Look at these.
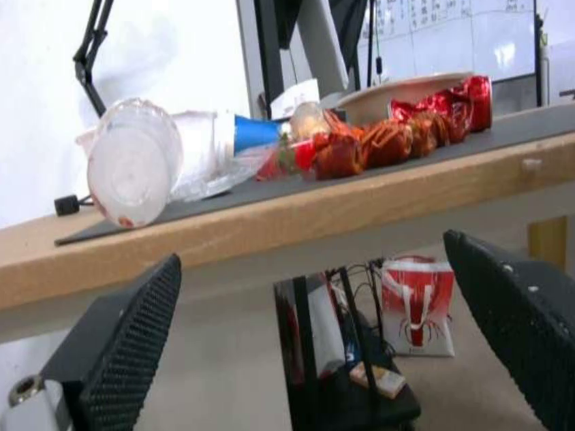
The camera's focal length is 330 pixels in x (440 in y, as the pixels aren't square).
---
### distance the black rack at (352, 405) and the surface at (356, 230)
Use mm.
1049

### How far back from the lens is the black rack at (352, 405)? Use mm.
1142

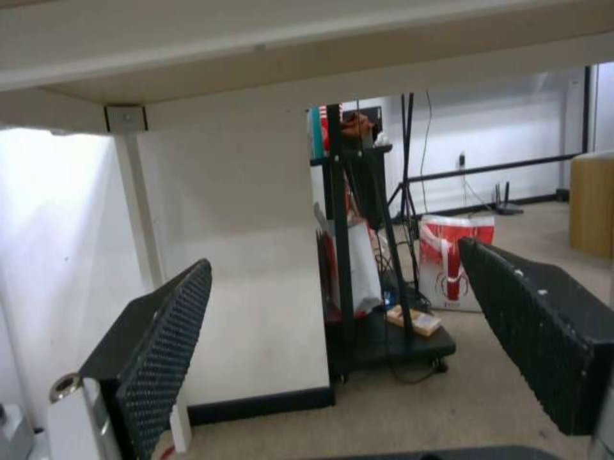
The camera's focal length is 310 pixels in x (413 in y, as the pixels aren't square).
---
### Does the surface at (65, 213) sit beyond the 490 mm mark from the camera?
yes

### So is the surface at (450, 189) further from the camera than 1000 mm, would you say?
yes

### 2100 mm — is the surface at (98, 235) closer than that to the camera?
yes

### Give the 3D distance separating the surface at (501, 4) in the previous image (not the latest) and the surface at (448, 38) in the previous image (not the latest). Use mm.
458

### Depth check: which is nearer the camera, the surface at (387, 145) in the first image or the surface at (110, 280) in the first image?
surface at (110, 280) in the first image

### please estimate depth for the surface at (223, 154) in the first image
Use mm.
515

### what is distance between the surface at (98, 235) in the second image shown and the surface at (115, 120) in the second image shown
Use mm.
336

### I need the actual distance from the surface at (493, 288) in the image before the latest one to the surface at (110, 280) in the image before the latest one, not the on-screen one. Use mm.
219

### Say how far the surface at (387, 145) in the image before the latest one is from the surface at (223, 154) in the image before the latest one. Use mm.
299

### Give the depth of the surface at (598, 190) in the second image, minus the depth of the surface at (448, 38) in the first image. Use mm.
-951

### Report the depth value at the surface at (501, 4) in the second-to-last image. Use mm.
2650

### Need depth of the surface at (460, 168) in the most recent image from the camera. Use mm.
2953

